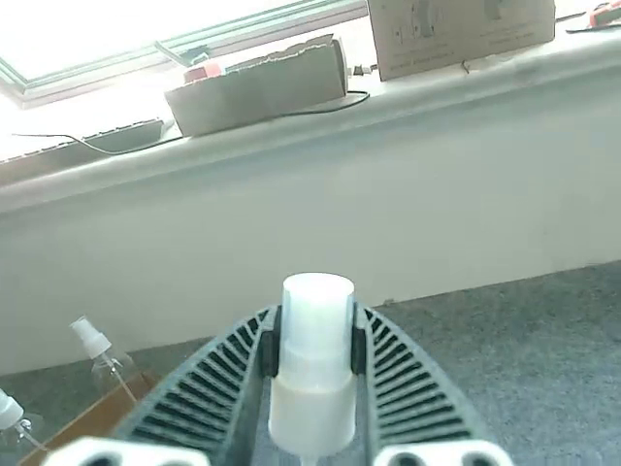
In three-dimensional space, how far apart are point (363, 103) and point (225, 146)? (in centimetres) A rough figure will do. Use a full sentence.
Point (225, 146) lies at a distance from point (363, 103) of about 15 cm.
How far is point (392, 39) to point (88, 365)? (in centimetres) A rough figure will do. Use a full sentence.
A string stretched from point (392, 39) to point (88, 365) would measure 58 cm.
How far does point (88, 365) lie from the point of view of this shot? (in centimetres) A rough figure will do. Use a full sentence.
Seen from the camera, point (88, 365) lies at a depth of 61 cm.
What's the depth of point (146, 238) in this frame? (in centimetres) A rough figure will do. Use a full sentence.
Point (146, 238) appears at a camera distance of 54 cm.
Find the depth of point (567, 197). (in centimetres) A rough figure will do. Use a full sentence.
Point (567, 197) has a depth from the camera of 50 cm.
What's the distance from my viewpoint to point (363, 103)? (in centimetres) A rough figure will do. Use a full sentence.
Relative to the camera, point (363, 103) sits at a depth of 44 cm.
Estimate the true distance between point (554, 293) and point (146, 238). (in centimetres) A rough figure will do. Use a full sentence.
The distance from point (554, 293) to point (146, 238) is 49 cm.
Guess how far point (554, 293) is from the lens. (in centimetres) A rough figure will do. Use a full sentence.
In this image, the depth of point (554, 293) is roughly 51 cm.
